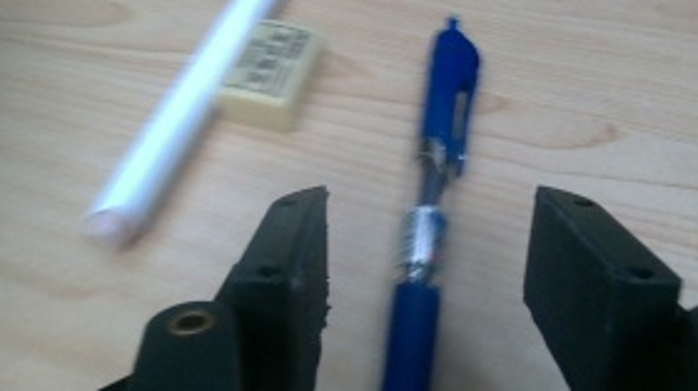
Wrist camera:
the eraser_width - 2.1 cm
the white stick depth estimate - 13.6 cm
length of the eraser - 3.3 cm
